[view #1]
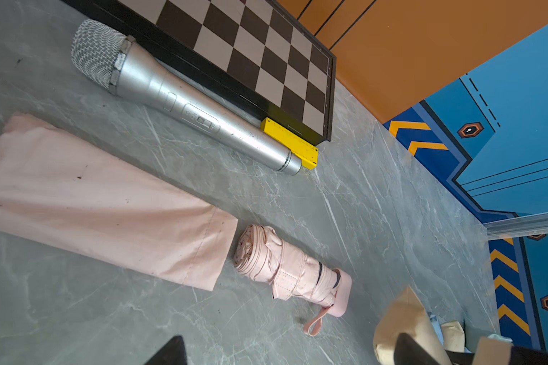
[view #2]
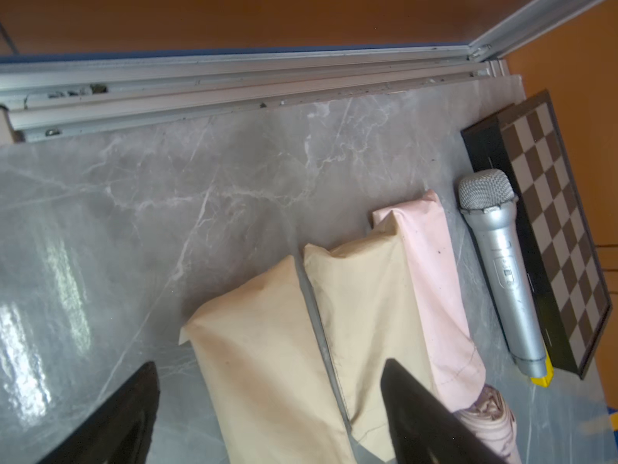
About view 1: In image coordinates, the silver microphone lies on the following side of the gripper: left.
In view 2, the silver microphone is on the right.
